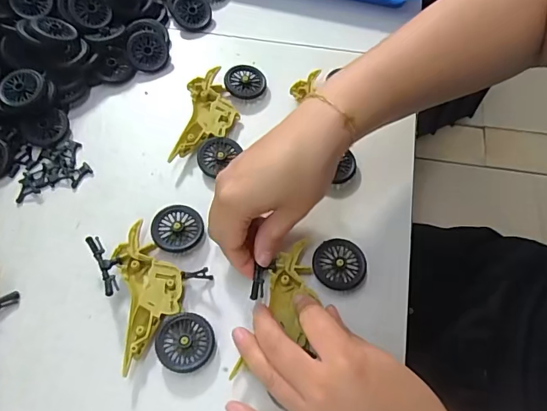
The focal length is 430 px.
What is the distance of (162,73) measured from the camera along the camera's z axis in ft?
1.355

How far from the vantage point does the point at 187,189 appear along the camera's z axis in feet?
1.164

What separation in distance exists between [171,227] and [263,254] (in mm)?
77

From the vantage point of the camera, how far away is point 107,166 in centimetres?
36.6

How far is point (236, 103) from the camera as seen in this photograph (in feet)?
1.292

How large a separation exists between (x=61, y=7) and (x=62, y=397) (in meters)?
0.329

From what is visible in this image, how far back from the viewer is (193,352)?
0.288 metres

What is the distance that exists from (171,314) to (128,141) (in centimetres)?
16.3

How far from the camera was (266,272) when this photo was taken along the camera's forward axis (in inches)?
12.21

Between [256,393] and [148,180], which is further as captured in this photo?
[148,180]

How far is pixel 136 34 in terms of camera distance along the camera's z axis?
0.405m

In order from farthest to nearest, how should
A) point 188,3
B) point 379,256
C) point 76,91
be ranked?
point 188,3 → point 76,91 → point 379,256

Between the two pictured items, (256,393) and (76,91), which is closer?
(256,393)

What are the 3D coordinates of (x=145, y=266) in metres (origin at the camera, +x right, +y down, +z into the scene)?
(-0.093, 0.045, 0.317)

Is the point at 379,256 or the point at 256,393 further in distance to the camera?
the point at 379,256

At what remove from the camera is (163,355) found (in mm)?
285

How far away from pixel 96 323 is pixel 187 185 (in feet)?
0.408

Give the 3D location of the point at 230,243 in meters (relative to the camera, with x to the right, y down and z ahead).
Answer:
(-0.028, 0.025, 0.289)

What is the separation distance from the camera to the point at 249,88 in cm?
39.6

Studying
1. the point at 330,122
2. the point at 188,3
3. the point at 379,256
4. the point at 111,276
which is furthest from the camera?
the point at 188,3

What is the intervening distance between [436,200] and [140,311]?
1.605ft

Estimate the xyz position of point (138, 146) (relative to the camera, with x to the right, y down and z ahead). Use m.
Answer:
(-0.117, -0.051, 0.378)

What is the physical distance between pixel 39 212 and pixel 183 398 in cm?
18.4
